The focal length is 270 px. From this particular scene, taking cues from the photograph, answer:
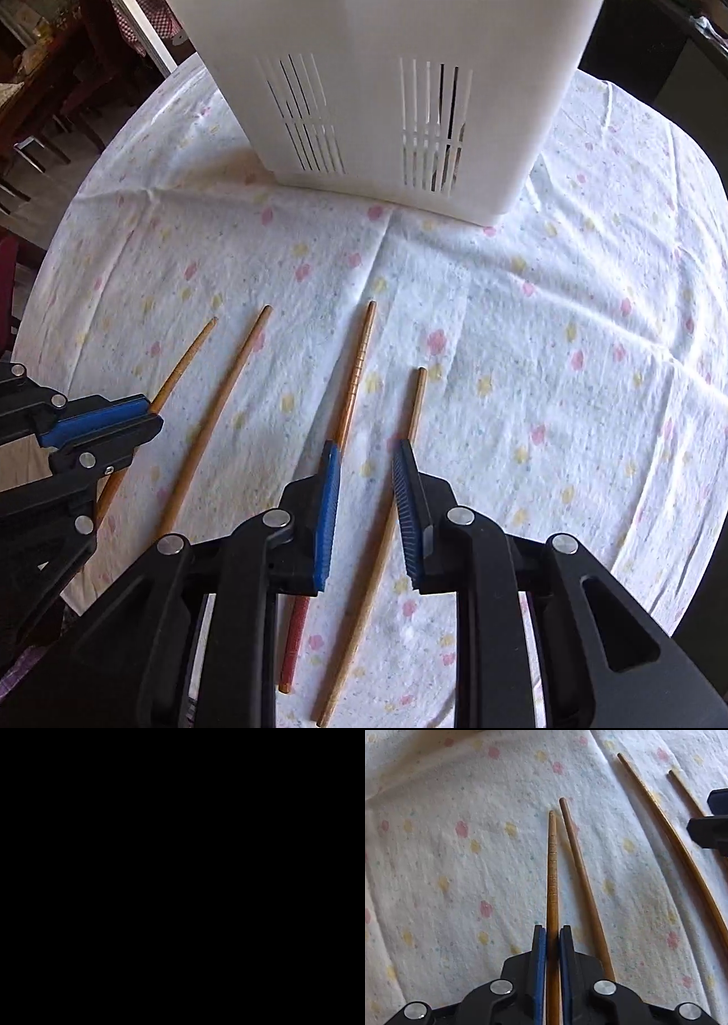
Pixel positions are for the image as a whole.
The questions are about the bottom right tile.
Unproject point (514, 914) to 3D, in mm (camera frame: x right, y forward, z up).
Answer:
(-18, 154, -21)

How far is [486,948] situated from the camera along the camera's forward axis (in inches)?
5.95

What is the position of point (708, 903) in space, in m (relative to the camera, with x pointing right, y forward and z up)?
(0.101, 0.150, -0.017)

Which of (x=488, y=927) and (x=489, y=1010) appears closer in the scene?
(x=489, y=1010)

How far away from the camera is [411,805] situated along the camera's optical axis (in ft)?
0.536

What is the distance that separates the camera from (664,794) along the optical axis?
0.534 ft

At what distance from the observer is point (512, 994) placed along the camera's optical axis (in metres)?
0.079

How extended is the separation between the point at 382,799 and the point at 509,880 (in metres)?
0.111

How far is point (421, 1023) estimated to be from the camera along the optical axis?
6.3cm

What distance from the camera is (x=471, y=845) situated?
159 millimetres

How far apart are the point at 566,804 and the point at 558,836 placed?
2.0 cm

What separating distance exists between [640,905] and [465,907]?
0.102 meters

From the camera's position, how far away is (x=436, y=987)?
0.148 meters

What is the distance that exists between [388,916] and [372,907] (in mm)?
15

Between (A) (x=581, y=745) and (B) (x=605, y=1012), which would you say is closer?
(B) (x=605, y=1012)

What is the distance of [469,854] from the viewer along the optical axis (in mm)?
158
